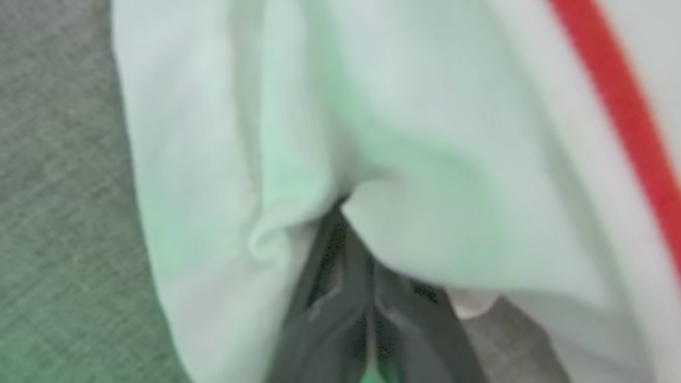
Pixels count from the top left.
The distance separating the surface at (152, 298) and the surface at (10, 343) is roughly 2 cm.
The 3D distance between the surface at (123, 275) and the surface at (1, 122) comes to 3 cm.
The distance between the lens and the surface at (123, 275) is 9 cm.
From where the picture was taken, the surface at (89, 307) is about 9 cm away.
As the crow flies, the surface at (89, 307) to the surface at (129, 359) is 1 cm.
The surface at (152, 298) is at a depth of 9 cm.
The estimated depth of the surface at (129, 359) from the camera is 9 cm.
